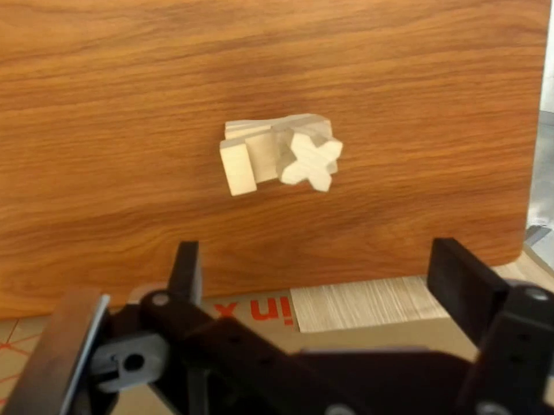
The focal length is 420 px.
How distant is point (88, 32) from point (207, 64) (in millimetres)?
85

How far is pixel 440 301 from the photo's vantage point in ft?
0.52

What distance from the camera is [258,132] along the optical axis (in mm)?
269

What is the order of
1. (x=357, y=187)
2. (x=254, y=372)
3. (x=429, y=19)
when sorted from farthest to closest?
(x=357, y=187)
(x=429, y=19)
(x=254, y=372)

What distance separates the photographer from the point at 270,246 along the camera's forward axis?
358mm

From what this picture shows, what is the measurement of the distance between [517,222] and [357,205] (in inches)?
5.46

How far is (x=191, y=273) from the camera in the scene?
0.424 ft

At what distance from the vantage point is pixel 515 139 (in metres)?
0.35

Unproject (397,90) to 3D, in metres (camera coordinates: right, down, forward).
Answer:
(0.090, -0.088, 0.325)

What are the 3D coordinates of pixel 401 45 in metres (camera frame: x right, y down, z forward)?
(0.089, -0.117, 0.314)

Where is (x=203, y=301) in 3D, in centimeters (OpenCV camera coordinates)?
(-6.4, 8.3, 36.8)

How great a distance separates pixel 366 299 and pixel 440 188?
11.1cm

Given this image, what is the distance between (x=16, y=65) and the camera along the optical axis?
0.29 m

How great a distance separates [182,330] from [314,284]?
0.942 feet

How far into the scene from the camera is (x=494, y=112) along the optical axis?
1.112 ft

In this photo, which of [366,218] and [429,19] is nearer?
[429,19]

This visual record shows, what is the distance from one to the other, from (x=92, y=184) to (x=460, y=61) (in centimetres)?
29.3

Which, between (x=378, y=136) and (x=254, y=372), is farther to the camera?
(x=378, y=136)

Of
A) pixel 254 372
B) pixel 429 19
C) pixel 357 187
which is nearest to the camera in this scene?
pixel 254 372

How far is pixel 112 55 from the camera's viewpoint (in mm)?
292

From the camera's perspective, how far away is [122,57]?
0.963ft

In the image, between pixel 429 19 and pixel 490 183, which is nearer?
pixel 429 19

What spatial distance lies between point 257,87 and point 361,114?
8.2cm
